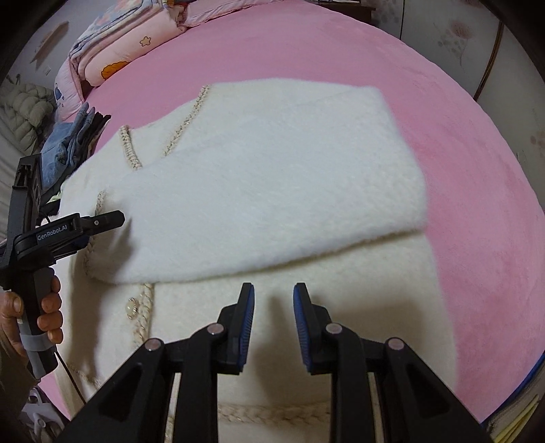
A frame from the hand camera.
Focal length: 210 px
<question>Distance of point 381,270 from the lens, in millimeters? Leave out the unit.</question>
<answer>145</answer>
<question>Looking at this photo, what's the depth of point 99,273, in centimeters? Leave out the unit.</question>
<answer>18.1</answer>
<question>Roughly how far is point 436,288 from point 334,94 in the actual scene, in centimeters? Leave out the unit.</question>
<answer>24.1</answer>
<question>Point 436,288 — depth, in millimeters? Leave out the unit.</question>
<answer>130</answer>
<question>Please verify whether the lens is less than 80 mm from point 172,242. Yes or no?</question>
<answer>no</answer>
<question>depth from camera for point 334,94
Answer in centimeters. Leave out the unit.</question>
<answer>21.2</answer>
